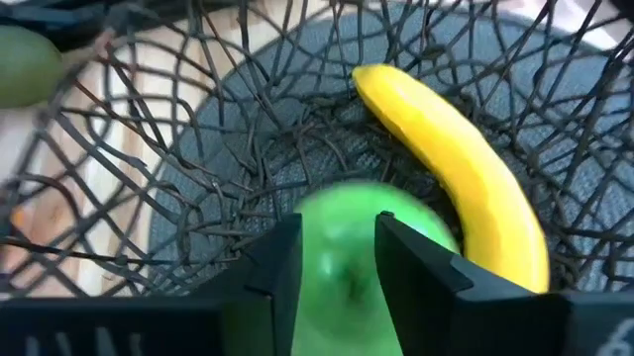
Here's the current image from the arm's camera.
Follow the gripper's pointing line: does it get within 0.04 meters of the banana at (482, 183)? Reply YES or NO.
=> NO.
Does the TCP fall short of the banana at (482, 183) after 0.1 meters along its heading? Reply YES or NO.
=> NO.
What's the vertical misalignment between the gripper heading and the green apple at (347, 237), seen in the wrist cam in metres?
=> down 0.006
